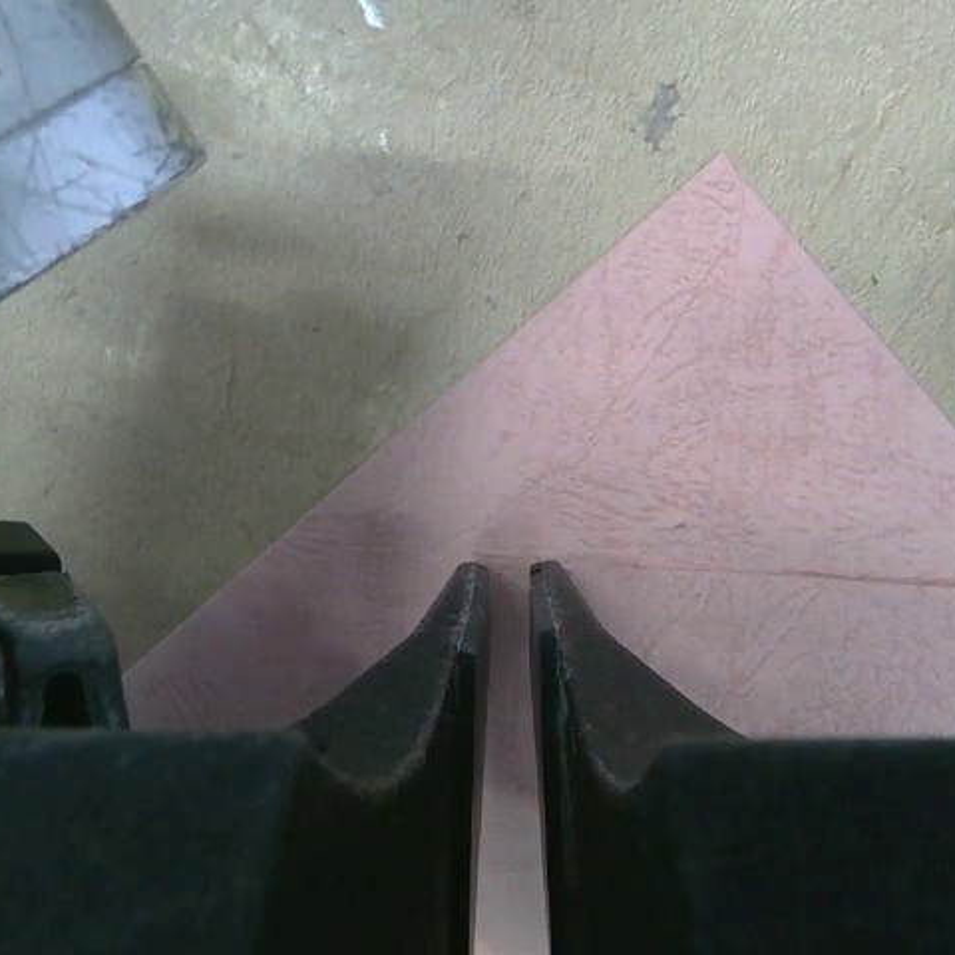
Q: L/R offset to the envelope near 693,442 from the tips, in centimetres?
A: right by 3.2
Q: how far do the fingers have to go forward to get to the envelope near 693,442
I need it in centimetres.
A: 2.5
